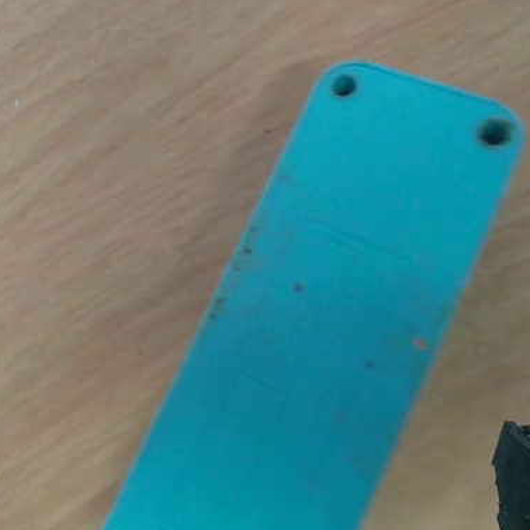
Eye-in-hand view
For a straight-on approach to the teal power strip at (325, 350), shift the end effector 1.8 centimeters to the right and 0.3 centimeters up.
The along-axis distance from the fingertips to the teal power strip at (325, 350) works out to 2.8 centimeters.
